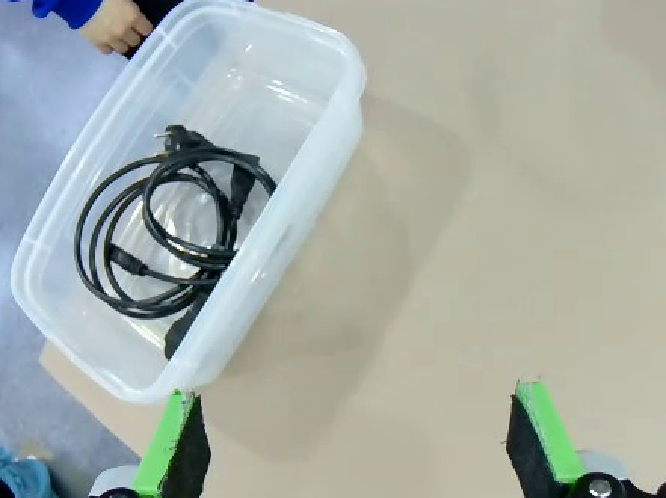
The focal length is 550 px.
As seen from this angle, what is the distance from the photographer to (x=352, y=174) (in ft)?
1.65

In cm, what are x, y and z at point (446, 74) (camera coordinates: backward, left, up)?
(-50.7, -10.9, 17.0)

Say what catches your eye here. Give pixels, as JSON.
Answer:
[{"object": "clear bin", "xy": [329, 52]}, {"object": "stored cable", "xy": [165, 236]}]

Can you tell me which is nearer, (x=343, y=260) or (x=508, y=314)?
(x=508, y=314)

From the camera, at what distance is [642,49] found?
461mm

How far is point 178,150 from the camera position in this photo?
50.4 centimetres

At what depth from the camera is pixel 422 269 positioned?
0.46 meters

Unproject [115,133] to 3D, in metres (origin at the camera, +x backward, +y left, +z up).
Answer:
(-0.479, 0.204, 0.108)

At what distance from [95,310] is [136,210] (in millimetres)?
108

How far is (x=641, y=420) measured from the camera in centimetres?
38.2

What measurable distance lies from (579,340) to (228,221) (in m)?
0.32

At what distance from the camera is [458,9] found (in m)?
0.52

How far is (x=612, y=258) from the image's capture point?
1.387 feet

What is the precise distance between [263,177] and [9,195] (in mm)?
1831

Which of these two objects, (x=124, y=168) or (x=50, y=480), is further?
(x=50, y=480)

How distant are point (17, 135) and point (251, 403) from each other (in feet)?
6.52

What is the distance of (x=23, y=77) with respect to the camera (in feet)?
6.63

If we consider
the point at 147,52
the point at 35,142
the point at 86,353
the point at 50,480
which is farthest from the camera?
the point at 35,142
